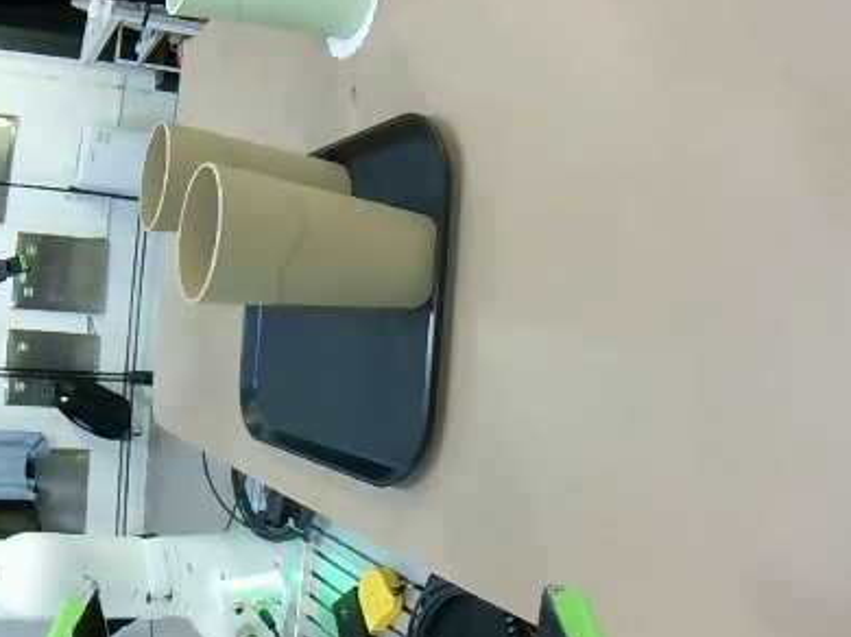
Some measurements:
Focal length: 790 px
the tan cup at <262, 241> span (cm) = 17
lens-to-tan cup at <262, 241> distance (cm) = 45
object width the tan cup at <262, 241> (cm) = 7
